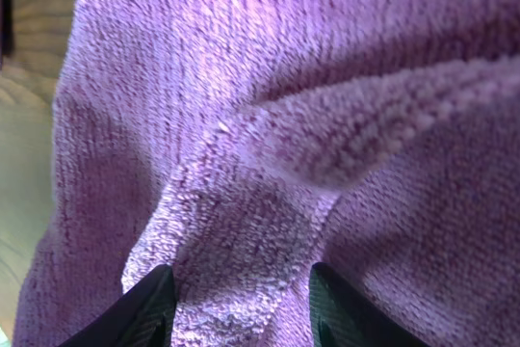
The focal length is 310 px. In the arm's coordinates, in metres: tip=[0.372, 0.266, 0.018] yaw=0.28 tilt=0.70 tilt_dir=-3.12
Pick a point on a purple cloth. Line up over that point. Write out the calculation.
Purple cloth: at (291, 134)
Going straight down, the gripper lands at: (250, 277)
Error right in the picture ≈ 0.010 m
Error up in the picture ≈ 0.046 m
Picture right, in the arm's axes = (cos(yaw), sin(yaw)) = (cos(0.28), sin(0.28)) = (0.961, 0.276)
Picture up, in the arm's axes = (-sin(yaw), cos(yaw)) = (-0.276, 0.961)
Move = error right × picture right + error up × picture up = 0.010 × (0.961, 0.276) + 0.046 × (-0.276, 0.961) = (-0.003, 0.047) m
Goal = tip + move = (0.372, 0.266) + (-0.003, 0.047) = (0.369, 0.313) m
Length of the move = √((-0.003)² + 0.047²) = 0.047 m
Lined up before moving (within 0.02 m)? 0.047 ≥ 0.02, so no
